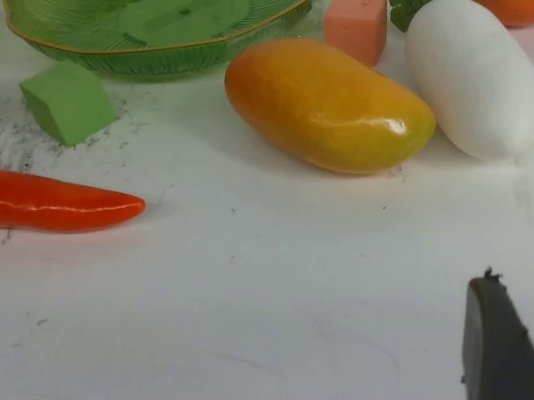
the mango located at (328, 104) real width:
6.0 centimeters.
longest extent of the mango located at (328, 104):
11.2 centimeters.
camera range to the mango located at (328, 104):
28.8 centimeters.
